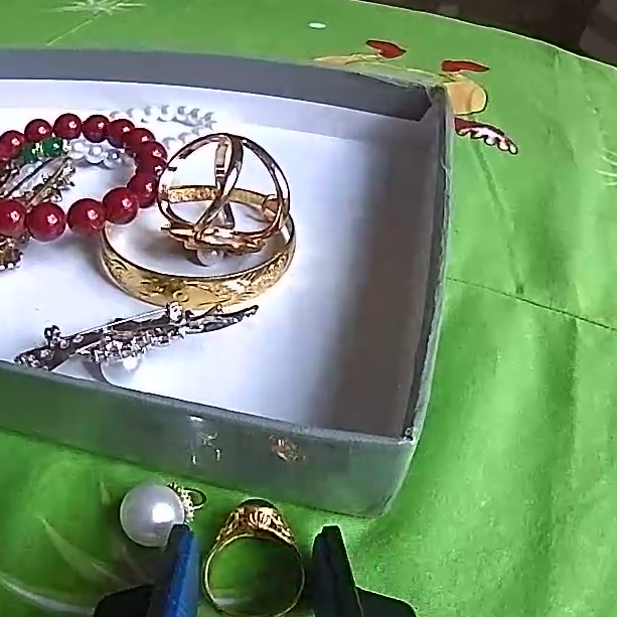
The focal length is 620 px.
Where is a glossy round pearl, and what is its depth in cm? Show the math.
Location: (151, 514)
Edges: (127, 537), (171, 489)
Apparent span = sqrt((171 - 127)^2 + (537 - 489)^2) = 65 px
Physical span: about 1.4 cm
Depth = focal length * physical span / apparent span = 620 * 1.4 / 65 = 13.4 cm
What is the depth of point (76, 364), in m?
0.159
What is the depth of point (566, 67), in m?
0.330
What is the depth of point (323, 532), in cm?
11.9
